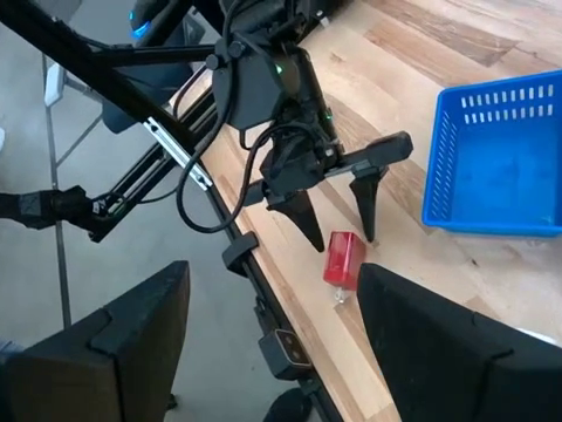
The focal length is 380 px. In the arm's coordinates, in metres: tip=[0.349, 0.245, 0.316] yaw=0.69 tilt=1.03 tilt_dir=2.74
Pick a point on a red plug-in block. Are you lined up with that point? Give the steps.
Red plug-in block: at (347, 251)
Going straight down, the gripper lands at: (473, 374)
Offset right in the image: about -0.081 m
Offset up in the image: about 0.123 m
Image right, in the arm's axes = (cos(yaw), sin(yaw)) = (cos(0.69), sin(0.69)) = (0.771, 0.637)
Image up, in the arm's axes = (-sin(yaw), cos(yaw)) = (-0.637, 0.771)
Move = offset right * image right + offset up * image up = -0.081 * (0.771, 0.637) + 0.123 * (-0.637, 0.771) = (-0.141, 0.043) m
New position = tip + move = (0.349, 0.245) + (-0.141, 0.043) = (0.208, 0.288) m
Distance to move = sqrt((-0.141)^2 + 0.043^2) = 0.147 m
Lined up (within 0.02 m)? 0.147 >= 0.02, so no
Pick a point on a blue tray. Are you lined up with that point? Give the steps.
Blue tray: at (505, 177)
Going straight down, the gripper lands at: (473, 374)
Offset right in the image: about 0.077 m
Offset up in the image: about 0.179 m
Image right, in the arm's axes = (cos(yaw), sin(yaw)) = (cos(0.69), sin(0.69)) = (0.771, 0.637)
Image up, in the arm's axes = (-sin(yaw), cos(yaw)) = (-0.637, 0.771)
Move = offset right * image right + offset up * image up = 0.077 * (0.771, 0.637) + 0.179 * (-0.637, 0.771) = (-0.055, 0.187) m
New position = tip + move = (0.349, 0.245) + (-0.055, 0.187) = (0.294, 0.432) m
Distance to move = sqrt((-0.055)^2 + 0.187^2) = 0.195 m
Lined up (within 0.02 m)? 0.195 >= 0.02, so no
